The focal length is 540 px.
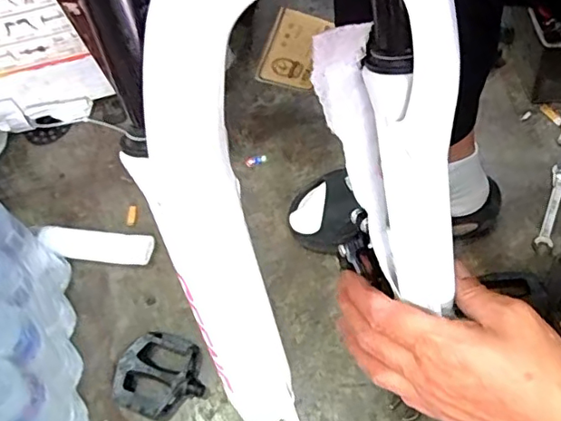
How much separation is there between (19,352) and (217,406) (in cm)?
21.2

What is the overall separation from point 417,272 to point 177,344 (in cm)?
41.5

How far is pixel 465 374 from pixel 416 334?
0.118 ft

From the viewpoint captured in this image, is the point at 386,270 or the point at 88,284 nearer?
the point at 386,270

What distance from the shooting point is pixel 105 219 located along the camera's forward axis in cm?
81.5

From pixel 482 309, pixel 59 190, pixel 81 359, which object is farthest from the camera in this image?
pixel 59 190

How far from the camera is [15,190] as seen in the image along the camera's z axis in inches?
34.41

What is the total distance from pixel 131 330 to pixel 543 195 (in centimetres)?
56.8

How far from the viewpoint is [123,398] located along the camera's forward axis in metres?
0.66

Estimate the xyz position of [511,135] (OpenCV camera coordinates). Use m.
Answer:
(0.352, -0.113, 0.774)

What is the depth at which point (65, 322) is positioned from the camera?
2.376 ft

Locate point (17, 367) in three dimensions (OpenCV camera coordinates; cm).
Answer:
(-24.2, 14.8, 56.8)

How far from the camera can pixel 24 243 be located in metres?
0.66

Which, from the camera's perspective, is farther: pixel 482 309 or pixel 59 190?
pixel 59 190

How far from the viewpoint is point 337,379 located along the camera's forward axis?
633 mm

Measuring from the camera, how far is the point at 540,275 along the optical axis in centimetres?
63.3

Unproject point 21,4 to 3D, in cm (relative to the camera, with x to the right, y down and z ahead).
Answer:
(-32.9, -26.9, 76.8)

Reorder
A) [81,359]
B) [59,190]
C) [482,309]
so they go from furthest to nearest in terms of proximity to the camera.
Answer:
1. [59,190]
2. [81,359]
3. [482,309]

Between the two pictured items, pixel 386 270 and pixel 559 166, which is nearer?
pixel 386 270

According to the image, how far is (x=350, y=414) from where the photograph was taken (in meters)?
0.61

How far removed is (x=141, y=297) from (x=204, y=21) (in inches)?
23.29

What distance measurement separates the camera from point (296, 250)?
735 millimetres

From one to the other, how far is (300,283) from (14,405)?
323 millimetres
